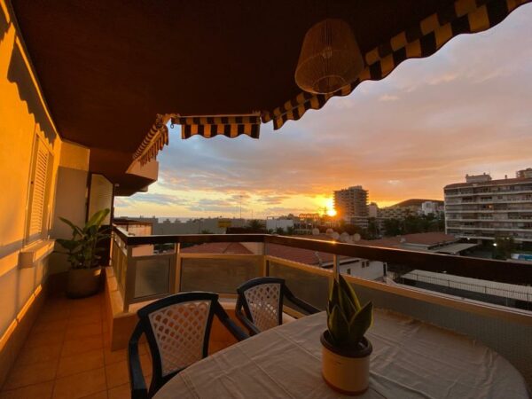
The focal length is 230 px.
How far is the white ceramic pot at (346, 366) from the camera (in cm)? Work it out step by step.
Opposite edges: (362, 337), (362, 393)
Physical size ≈ 19.4 cm
Apparent size = 393 - 337 = 56 px
Distance from the camera = focal length × physical size / apparent size = 230 × 19.4 / 56 = 79.7 cm
